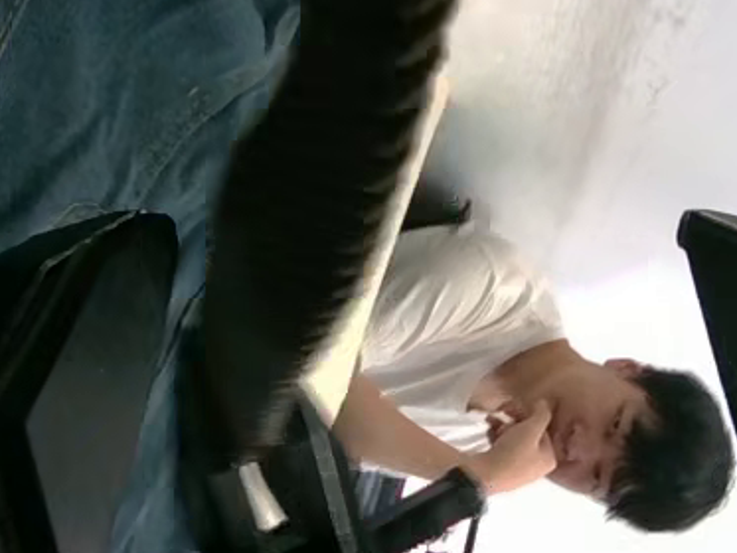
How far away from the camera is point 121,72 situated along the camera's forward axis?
0.221 meters

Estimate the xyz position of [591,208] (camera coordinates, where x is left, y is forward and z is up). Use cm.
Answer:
(-29.3, 102.1, 9.2)

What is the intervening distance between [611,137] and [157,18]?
30.11 inches

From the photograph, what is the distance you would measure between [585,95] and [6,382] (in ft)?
2.847

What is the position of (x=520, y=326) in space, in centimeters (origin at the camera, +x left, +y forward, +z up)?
(-18.2, 95.3, -5.9)

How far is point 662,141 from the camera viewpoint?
87.1 centimetres

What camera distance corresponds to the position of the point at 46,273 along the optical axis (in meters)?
0.074

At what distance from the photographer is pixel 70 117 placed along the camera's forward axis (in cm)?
20.7

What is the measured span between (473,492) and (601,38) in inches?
25.50

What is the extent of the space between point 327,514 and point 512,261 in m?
0.700

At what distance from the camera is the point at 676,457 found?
35.59 inches

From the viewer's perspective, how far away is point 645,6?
71.4 centimetres

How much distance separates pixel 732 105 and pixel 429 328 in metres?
0.411

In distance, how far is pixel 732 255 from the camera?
3.58 inches

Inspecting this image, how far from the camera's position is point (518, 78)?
2.534 ft

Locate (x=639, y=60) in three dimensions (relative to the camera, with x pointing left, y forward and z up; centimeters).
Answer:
(-27.9, 78.2, 22.5)

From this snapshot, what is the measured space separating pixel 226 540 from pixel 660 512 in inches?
32.30

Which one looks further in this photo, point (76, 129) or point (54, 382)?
point (76, 129)

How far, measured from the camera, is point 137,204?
0.252 m
